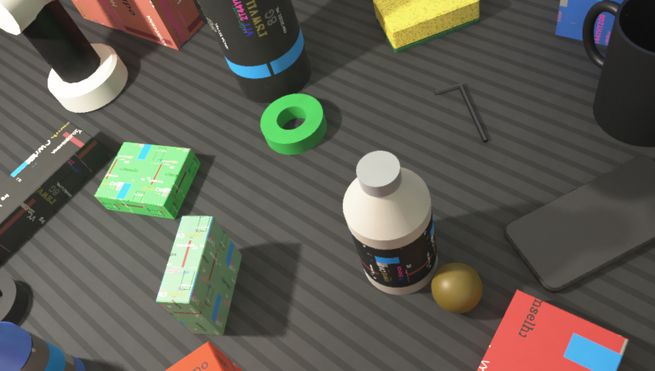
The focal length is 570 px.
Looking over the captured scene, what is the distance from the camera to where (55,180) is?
1.982 feet

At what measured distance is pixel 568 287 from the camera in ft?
1.493

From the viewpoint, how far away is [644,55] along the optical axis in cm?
43.8

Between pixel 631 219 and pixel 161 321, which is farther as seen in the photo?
pixel 161 321

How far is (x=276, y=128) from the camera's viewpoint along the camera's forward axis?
1.947 feet

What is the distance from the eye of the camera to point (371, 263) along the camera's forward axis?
45.0 centimetres

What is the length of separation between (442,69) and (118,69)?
387 mm

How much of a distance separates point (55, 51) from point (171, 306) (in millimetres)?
360

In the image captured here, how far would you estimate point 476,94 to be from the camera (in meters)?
0.587

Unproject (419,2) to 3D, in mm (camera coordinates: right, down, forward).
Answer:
(101, -202, 633)

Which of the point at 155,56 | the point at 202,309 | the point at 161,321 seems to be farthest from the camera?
the point at 155,56

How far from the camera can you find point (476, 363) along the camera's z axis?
1.445 feet

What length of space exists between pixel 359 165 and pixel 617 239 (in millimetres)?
231

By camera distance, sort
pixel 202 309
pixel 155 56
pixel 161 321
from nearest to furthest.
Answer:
1. pixel 202 309
2. pixel 161 321
3. pixel 155 56

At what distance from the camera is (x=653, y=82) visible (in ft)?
1.480

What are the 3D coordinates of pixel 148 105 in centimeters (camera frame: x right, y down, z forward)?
(-21.4, -9.5, 68.4)

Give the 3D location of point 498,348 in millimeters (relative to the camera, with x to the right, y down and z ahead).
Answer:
(125, 119, 418)

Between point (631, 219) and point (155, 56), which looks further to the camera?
point (155, 56)

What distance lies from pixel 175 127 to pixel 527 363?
444 mm

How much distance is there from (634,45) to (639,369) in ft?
0.798

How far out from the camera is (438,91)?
0.594 m

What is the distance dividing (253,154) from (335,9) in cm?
22.9

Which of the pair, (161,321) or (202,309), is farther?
(161,321)
